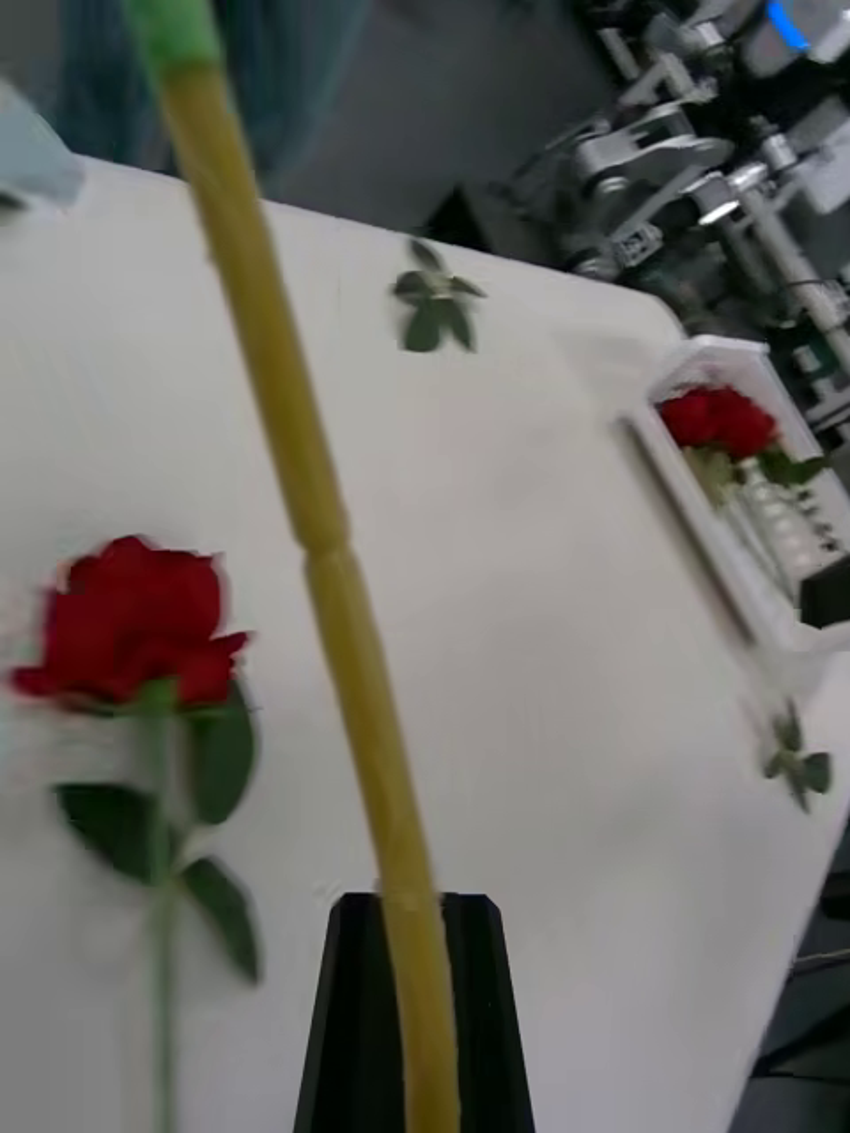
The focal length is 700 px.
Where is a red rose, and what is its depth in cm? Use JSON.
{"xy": [115, 620], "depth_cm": 26.5}
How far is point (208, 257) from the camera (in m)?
0.468
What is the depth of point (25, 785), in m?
0.271
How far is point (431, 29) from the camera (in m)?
3.356
